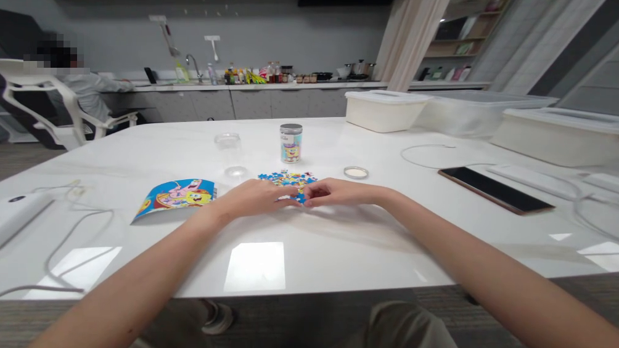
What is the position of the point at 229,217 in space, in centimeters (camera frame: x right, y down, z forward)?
(-11.4, 8.2, 25.7)

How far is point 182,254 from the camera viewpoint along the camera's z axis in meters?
0.208

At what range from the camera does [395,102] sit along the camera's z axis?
675 mm

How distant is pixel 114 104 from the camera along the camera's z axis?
1555mm

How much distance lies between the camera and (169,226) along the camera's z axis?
0.285 metres

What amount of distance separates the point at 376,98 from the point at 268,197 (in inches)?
26.93

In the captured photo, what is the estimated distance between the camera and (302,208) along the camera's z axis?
1.122ft

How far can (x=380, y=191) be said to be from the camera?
1.006 ft

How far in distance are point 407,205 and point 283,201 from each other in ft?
0.588

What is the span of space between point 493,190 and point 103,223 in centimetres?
71.8

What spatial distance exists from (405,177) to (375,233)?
22.5 cm

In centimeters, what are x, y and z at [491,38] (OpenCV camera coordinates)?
(183.0, -185.8, 223.2)

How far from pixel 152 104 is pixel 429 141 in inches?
94.59

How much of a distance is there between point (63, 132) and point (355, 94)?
2223 mm

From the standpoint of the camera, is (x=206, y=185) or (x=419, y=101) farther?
(x=419, y=101)

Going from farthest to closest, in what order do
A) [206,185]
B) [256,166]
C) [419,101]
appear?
[419,101], [256,166], [206,185]

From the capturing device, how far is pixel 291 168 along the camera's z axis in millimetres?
480

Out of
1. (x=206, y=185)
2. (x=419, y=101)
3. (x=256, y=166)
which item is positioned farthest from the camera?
(x=419, y=101)

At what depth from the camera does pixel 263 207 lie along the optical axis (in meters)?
0.280

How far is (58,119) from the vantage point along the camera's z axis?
126.7 cm

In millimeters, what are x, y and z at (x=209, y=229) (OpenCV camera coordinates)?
(-132, 98, 238)

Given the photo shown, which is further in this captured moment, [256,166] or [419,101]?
[419,101]
